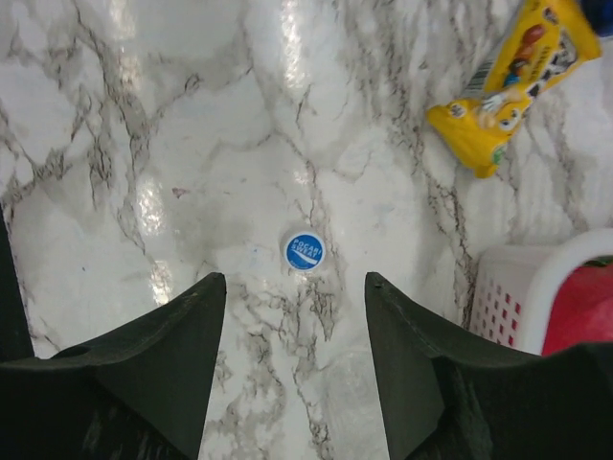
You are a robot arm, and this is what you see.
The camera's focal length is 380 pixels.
Q: Does nudging the marble on its left side, as the camera sees it, move it closer or farther, relative to the blue cap near (305, 251)?
A. closer B. farther
A: A.
Q: Which half of a mirrored copy of this photo contains the marble, right or left?
A. left B. right
A: B.
